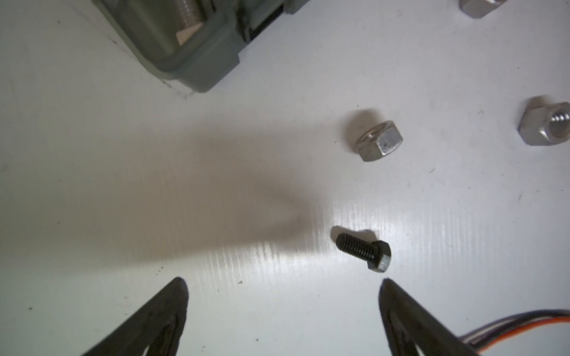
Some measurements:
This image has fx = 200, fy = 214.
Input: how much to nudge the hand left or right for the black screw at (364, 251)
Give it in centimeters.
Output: It's 5.0 centimeters right.
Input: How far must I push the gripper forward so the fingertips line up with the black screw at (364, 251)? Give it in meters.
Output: 0.029 meters forward.
